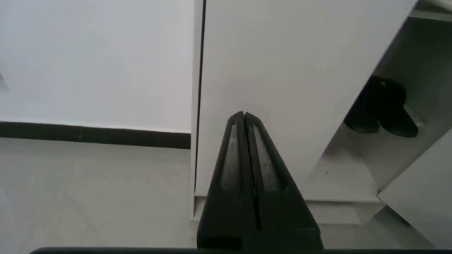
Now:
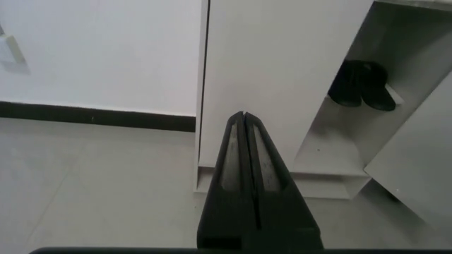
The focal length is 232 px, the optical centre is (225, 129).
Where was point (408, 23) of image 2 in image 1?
[431, 35]
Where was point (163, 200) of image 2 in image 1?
[156, 230]
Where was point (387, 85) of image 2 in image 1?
[405, 106]
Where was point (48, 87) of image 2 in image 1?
[30, 103]
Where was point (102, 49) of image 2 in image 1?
[87, 63]
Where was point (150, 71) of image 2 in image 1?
[141, 87]
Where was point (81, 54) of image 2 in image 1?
[64, 69]
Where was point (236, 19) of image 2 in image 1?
[235, 43]
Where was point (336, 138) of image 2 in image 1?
[346, 159]
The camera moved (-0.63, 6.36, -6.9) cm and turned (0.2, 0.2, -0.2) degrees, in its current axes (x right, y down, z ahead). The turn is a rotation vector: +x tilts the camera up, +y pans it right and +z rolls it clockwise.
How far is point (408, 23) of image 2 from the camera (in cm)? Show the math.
Same point in image 1: (431, 35)
Lens distortion: small
With the camera's turn undone = (431, 35) rotated by (-0.2, -0.2, 0.2) degrees = (430, 37)
Disparity in x = 430 - 408 = 22 px
Pixels from centre = 430 - 225 = 205 px
Depth = (focal length * move right - pixels from centre * move ahead) / disparity = (232 * (-0.63) - 205 * (-6.9)) / 22 = (-146.16 - (-1414.5)) / 22 = 1268.34 / 22 = 57.7 cm
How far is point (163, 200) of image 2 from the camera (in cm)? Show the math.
Same point in image 1: (156, 230)
Lens distortion: small
With the camera's turn undone = (156, 230) rotated by (-0.2, -0.2, 0.2) degrees = (155, 231)
Disparity in y = 231 - 200 = 31 px
Pixels from centre = 231 - 129 = 102 px
Depth = (focal length * move down - pixels from centre * move ahead) / disparity = (232 * 6.36 - 102 * (-6.9)) / 31 = (1475.52 - (-703.8)) / 31 = 2179.32 / 31 = 70.3 cm
